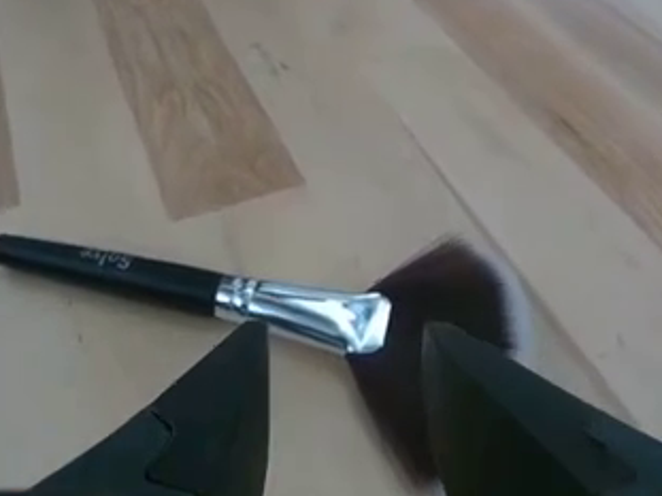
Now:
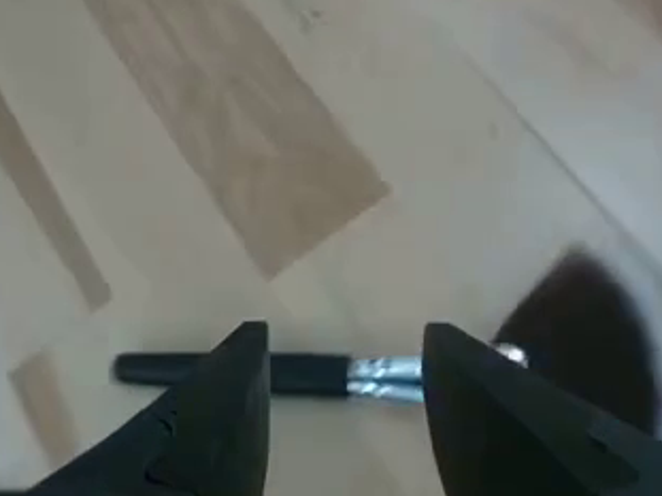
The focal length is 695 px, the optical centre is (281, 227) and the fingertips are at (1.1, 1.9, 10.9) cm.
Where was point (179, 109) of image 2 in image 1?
[146, 97]
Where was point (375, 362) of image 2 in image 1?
[247, 282]
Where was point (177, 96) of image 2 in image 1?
[148, 89]
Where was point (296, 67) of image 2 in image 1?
[256, 93]
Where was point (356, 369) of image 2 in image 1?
[226, 284]
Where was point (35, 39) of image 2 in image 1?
[46, 34]
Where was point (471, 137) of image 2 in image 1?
[383, 162]
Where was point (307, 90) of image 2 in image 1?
[259, 108]
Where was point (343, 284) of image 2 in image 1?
[240, 235]
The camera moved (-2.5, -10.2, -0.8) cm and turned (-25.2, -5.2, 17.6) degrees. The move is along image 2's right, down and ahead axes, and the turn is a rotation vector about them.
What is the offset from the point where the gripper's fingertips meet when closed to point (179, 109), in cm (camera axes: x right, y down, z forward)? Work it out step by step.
Match in image 1: (146, 97)
Lens distortion: small
Without the rotation = (146, 97) rotated by (25.2, 5.2, -17.6) degrees = (100, -212)
Parallax in y = -212 - 109 = -321 px
Pixels from centre = -212 - 227 = -439 px
Depth = (focal length * move down - pixels from centre * move ahead) / parallax = (695 * (-10.2) - (-439) * (-0.8)) / (-321) = (-7089 - 351.2) / (-321) = -7440.2 / (-321) = 23.2 cm
Right of the camera = (x - centre x) * depth / focal length = (179 - 281) * 23.2 / 695 = -3.4 cm
Down from the camera = (y - centre y) * depth / focal length = (109 - 227) * 23.2 / 695 = -3.9 cm
From the fingertips = (right, down, depth) - fingertips = (-3.4, -3.9, 23.2) - (1.1, 1.9, 10.9) = (-4.5, -5.8, 12.3) cm
Between the fingers? no
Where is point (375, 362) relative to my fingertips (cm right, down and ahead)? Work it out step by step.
Match in image 1: (247, 282)
Lens distortion: small
Without the rotation = (247, 282) rotated by (25.2, 5.2, -17.6) degrees = (280, -32)
Parallax in y = -32 - 362 = -394 px
Pixels from centre = -32 - 227 = -259 px
Depth = (focal length * move down - pixels from centre * move ahead) / parallax = (695 * (-10.2) - (-259) * (-0.8)) / (-394) = (-7089 - 207.2) / (-394) = -7296.2 / (-394) = 18.5 cm
Right of the camera = (x - centre x) * depth / focal length = (375 - 281) * 18.5 / 695 = 2.5 cm
Down from the camera = (y - centre y) * depth / focal length = (362 - 227) * 18.5 / 695 = 3.6 cm
From the fingertips = (right, down, depth) - fingertips = (2.5, 3.6, 18.5) - (1.1, 1.9, 10.9) = (1.4, 1.7, 7.6) cm
Between the fingers? no
